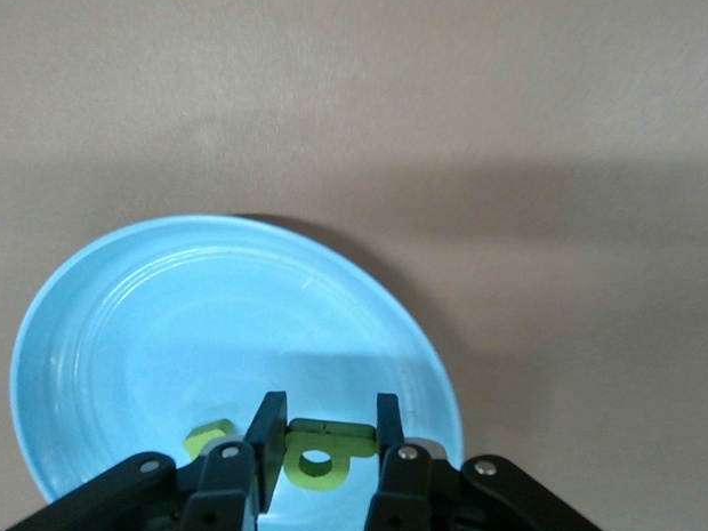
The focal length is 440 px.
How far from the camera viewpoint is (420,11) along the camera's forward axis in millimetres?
162

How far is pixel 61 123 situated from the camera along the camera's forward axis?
190mm

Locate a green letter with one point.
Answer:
(321, 459)

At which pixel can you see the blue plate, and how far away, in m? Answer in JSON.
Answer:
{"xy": [126, 320], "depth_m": 0.204}

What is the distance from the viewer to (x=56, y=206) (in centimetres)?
20.0

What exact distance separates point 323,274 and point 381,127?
6.3 cm

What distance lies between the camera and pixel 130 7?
17.4 cm

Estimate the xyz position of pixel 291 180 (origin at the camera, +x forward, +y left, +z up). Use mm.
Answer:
(184, 26, 35)

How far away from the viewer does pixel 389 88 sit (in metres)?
0.17

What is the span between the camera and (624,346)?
0.18 meters

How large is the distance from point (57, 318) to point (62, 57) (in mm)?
110

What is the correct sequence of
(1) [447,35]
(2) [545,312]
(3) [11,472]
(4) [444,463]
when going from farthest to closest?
(3) [11,472], (2) [545,312], (1) [447,35], (4) [444,463]

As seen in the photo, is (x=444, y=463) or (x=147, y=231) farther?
(x=147, y=231)

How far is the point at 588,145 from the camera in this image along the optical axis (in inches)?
6.53

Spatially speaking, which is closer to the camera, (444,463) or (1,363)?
(444,463)

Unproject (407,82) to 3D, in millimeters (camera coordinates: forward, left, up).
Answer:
(168, -20, 70)

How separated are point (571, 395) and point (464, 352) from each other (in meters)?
0.05

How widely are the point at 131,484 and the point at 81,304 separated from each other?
122 mm

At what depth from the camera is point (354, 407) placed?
20.1 cm
